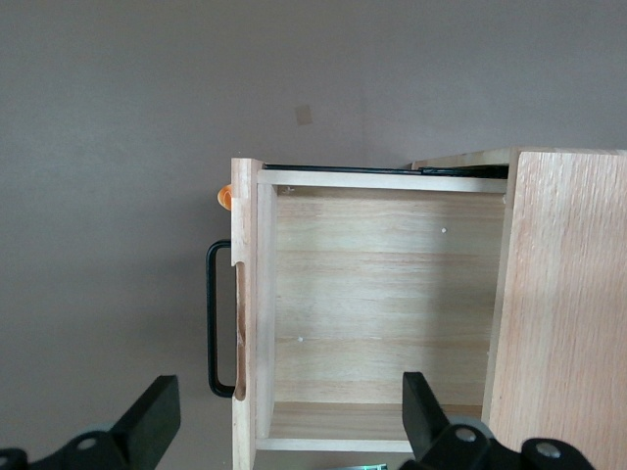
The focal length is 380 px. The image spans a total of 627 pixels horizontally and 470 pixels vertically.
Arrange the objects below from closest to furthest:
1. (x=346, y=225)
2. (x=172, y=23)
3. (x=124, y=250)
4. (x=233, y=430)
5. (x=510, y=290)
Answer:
(x=510, y=290) < (x=233, y=430) < (x=346, y=225) < (x=172, y=23) < (x=124, y=250)

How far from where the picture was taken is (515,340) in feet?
1.062

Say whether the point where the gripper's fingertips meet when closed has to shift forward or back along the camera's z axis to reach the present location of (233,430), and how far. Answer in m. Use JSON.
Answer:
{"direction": "forward", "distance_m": 0.189}

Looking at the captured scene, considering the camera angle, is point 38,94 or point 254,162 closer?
point 254,162

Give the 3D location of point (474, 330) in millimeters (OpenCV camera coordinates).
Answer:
(187, 106, 447)

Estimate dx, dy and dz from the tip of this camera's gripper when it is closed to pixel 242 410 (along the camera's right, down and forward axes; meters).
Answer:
(-0.056, 0.105, 0.186)

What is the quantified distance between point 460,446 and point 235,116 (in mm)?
588

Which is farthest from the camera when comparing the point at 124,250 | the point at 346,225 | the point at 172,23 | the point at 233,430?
the point at 124,250

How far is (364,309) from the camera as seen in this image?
44.2cm

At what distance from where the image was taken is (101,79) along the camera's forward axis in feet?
1.930

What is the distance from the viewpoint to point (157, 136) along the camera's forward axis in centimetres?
60.4

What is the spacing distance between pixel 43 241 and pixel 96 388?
0.272 meters

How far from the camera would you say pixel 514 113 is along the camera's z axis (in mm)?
612

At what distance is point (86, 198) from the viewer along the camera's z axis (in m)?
0.617

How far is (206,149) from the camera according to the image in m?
0.609

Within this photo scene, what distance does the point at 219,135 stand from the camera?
0.607 m

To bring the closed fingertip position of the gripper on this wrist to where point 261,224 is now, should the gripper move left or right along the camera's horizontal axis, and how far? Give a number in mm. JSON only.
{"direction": "left", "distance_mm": 38}

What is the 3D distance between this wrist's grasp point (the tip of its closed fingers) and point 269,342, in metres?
0.247

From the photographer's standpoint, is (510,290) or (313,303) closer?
(510,290)

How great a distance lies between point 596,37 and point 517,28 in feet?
0.410

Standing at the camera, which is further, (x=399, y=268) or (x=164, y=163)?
(x=164, y=163)

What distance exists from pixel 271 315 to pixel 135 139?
39.2cm

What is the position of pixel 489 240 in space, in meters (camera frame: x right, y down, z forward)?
(0.196, 0.000, 0.430)

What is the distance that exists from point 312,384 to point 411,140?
0.405 metres

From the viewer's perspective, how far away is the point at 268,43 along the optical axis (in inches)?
23.06

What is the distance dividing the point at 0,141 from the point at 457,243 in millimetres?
700

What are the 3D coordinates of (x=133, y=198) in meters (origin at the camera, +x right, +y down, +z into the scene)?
(-0.299, -0.070, 0.619)
